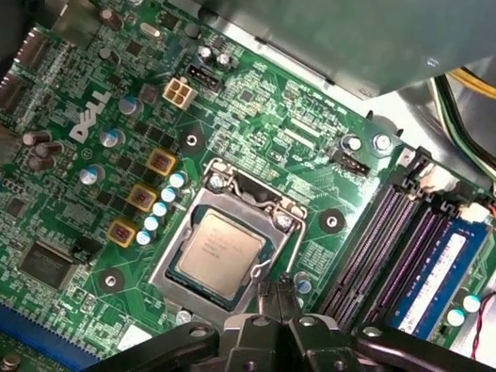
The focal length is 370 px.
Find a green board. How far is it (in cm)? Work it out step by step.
Pixel: (268, 122)
Edge pixels: (74, 342), (243, 48)
Size in the image = √((243 − 74)² + (342 − 48)²) = 339 px
Actual size ≈ 15.8 cm
Distance = focal length × actual size / size in the image = 370 × 15.8 / 339 = 17.2 cm
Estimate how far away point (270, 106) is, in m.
0.174
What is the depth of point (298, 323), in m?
0.109
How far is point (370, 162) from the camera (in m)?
0.175
